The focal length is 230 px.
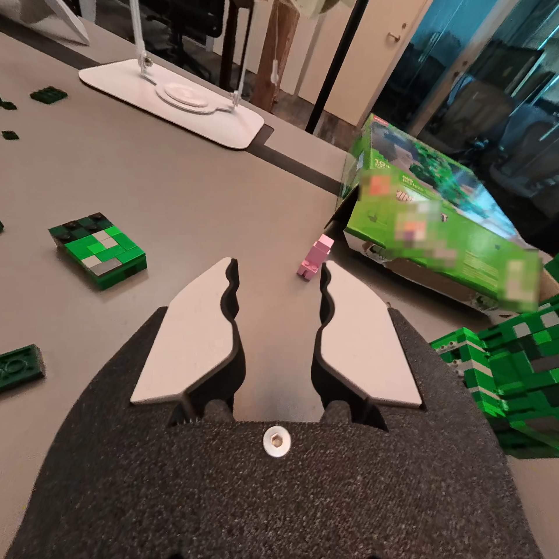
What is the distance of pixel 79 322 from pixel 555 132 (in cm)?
393.9

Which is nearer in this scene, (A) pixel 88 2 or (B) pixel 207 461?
(B) pixel 207 461

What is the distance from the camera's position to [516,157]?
2.47 metres

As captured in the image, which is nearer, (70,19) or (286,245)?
(286,245)

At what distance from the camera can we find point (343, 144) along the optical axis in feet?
8.63

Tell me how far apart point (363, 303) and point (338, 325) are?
18 mm

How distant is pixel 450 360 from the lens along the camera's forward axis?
0.596 ft

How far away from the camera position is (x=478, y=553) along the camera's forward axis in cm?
3.7

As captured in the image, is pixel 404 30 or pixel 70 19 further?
pixel 404 30

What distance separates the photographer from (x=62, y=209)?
0.18 metres

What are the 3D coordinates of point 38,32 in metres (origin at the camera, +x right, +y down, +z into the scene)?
(-0.337, -0.347, 0.329)

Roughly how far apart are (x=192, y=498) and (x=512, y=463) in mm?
267

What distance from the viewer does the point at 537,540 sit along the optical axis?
0.16 m

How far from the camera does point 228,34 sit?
1.43 meters

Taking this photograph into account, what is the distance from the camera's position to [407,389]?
0.06 m

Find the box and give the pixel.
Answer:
(438, 230)

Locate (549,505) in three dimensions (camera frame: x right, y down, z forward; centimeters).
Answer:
(20.1, 16.8, 17.4)

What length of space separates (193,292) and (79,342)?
90mm
